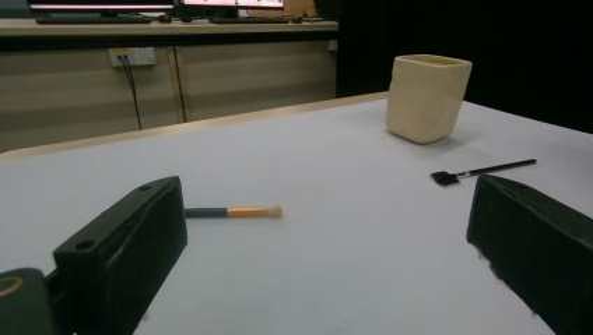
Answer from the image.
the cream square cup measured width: 10.1 centimeters
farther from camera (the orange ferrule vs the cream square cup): The cream square cup
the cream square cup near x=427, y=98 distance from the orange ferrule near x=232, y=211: 29.0 centimeters
